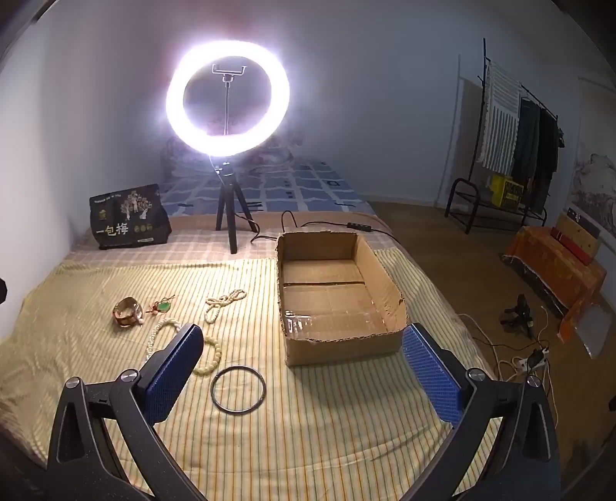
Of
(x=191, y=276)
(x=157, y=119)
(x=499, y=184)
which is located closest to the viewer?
(x=191, y=276)

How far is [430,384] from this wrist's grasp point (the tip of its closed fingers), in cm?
7.6

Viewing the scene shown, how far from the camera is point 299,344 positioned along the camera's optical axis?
25.7 cm

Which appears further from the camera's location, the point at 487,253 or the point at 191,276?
the point at 487,253

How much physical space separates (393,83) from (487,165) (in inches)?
38.14

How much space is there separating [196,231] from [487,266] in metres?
1.543

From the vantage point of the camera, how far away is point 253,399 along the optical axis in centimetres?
24.5

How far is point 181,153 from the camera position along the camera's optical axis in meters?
1.055

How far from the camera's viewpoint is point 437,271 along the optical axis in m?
1.099

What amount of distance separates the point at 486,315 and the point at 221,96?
1.231m

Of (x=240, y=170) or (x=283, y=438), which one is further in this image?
(x=240, y=170)

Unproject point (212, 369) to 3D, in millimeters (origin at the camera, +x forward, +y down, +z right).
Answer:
(271, 149, -120)

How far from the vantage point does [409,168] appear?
5.785 feet

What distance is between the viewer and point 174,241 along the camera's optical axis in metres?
0.538

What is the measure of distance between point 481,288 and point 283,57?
1900 millimetres

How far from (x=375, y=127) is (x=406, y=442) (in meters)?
1.875

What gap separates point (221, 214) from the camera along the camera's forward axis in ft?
1.891

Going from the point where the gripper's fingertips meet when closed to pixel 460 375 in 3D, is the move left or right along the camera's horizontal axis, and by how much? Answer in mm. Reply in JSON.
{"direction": "right", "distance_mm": 53}

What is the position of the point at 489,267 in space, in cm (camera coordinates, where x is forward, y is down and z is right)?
(114.0, 7.0, 116.5)

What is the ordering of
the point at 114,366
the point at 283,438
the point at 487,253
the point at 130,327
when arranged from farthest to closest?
1. the point at 487,253
2. the point at 130,327
3. the point at 114,366
4. the point at 283,438

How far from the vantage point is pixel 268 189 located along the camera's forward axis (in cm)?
98.0

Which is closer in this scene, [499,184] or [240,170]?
[240,170]

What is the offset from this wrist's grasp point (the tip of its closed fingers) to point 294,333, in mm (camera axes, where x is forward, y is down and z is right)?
(202, 76, -13)

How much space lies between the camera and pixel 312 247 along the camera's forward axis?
48.1 centimetres

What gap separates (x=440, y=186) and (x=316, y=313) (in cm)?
208.0

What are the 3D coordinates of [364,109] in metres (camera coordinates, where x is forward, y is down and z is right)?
(1.481, -1.091, 0.460)

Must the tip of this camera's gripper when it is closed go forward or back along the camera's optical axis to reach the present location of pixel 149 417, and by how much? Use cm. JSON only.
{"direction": "back", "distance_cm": 7.8}
